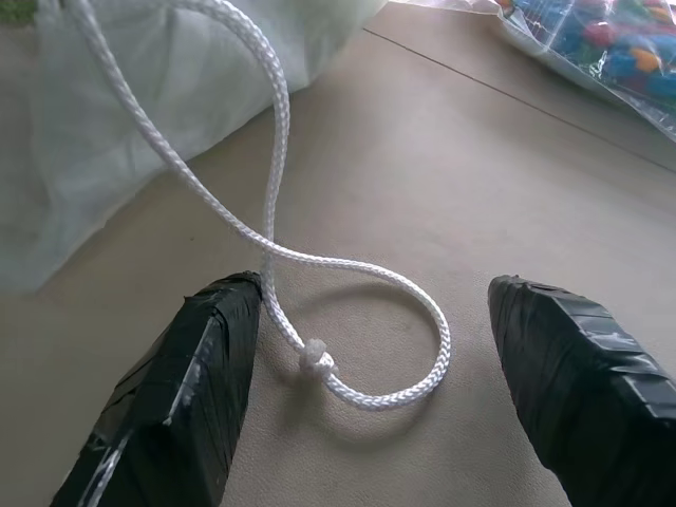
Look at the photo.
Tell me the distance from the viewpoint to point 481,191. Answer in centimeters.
15.0 centimeters

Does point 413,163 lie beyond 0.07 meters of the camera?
Yes

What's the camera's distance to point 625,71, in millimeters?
187 millimeters

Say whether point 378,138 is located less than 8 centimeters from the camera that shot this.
No

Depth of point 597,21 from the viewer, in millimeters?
193 millimeters

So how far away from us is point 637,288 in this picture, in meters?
0.132 meters

